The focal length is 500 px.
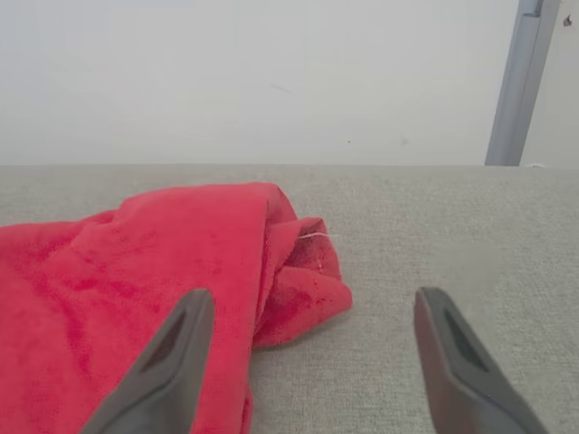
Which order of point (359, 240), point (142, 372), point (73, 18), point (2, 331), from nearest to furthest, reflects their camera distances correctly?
point (142, 372), point (2, 331), point (359, 240), point (73, 18)

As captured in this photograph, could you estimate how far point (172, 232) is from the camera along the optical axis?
0.207m

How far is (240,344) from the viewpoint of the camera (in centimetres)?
18.1

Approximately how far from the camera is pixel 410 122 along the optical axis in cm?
57.2

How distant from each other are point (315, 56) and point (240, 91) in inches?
3.59

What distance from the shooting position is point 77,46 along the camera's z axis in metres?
0.526

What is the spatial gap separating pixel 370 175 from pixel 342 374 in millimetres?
206

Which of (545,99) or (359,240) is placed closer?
(359,240)

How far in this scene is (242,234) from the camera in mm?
206

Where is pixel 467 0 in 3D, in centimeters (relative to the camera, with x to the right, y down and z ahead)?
(18.3, -22.4, 50.5)

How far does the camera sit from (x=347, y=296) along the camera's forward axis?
0.230 meters

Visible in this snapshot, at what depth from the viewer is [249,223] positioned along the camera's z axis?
21.0 centimetres

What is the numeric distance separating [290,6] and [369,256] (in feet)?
1.053

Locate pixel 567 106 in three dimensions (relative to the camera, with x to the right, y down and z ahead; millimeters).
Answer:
(338, -134, 592)

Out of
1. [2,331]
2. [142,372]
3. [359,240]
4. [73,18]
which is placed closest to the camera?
[142,372]

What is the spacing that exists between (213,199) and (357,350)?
0.316 feet

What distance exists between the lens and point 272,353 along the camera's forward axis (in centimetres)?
23.1

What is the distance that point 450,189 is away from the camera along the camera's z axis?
37.2 cm

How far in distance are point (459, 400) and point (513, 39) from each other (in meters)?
0.554

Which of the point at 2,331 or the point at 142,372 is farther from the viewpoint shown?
the point at 2,331

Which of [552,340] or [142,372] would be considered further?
[552,340]

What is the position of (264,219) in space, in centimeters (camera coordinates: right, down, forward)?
(-1.1, 0.1, 21.4)

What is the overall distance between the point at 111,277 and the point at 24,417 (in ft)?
0.185
